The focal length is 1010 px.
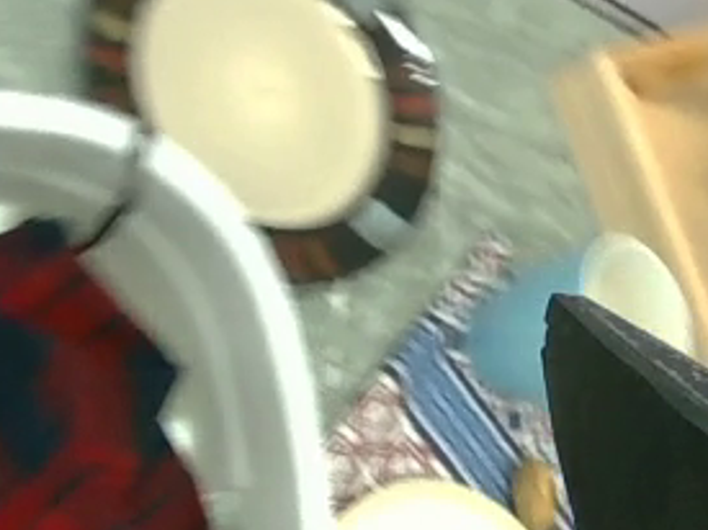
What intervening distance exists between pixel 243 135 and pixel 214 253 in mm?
208

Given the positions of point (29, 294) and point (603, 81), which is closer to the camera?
point (29, 294)

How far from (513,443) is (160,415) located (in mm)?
330

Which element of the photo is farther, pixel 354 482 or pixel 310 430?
pixel 354 482

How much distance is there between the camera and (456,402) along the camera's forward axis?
589 millimetres

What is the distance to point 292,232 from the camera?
530 mm

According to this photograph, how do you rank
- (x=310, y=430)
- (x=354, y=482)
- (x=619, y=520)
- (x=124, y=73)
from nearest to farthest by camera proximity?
(x=619, y=520), (x=310, y=430), (x=124, y=73), (x=354, y=482)

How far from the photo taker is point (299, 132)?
55.5cm

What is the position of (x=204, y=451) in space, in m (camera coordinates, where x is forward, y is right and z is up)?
(0.362, -0.054, -0.066)

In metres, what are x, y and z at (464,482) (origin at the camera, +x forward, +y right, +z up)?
(0.578, 0.061, -0.121)

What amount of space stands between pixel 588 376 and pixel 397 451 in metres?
0.43

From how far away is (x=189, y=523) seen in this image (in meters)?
0.35

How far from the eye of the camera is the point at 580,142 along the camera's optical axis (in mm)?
700

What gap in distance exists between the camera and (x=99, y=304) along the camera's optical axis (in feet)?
1.04

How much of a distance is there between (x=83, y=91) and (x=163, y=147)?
16.7cm

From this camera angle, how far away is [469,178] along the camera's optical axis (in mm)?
644

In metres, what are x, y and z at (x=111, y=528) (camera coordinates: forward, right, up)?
(0.284, -0.068, -0.074)

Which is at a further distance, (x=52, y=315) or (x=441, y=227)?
(x=441, y=227)

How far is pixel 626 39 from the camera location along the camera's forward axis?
2.600ft

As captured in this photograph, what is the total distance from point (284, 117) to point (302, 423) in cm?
25.9

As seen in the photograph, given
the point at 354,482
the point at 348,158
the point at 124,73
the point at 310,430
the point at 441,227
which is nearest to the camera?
the point at 310,430

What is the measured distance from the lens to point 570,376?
137mm

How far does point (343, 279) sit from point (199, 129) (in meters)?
0.12
